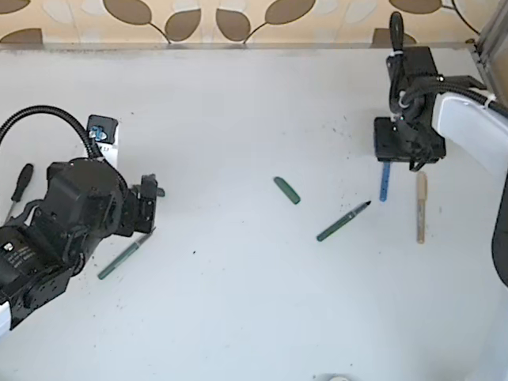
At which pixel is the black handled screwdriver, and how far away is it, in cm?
(17, 192), 99.8 cm
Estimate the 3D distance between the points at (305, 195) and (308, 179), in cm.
3.0
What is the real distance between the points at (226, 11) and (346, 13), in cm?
24.5
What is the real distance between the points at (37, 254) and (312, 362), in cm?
48.6
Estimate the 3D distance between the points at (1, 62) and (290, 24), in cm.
61.5
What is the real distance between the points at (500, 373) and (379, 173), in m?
0.444
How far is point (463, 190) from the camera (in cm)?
100.3
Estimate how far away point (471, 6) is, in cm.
117.2
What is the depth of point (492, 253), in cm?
58.2
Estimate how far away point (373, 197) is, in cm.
99.2
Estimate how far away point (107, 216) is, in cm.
60.3
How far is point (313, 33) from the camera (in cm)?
123.2
